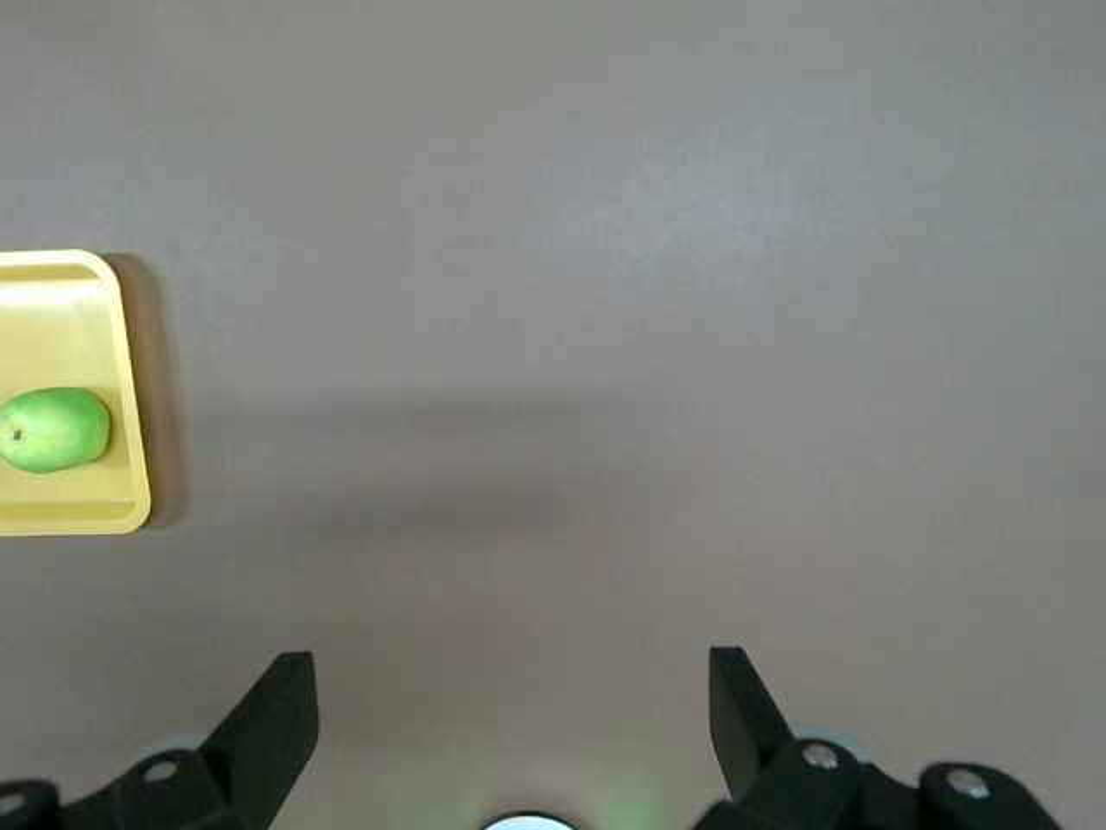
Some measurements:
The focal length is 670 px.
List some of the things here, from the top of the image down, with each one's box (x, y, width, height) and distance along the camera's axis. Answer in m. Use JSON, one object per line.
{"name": "yellow tray", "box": [0, 251, 150, 285], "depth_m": 0.618}
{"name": "green mango", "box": [0, 387, 111, 87], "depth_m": 0.571}

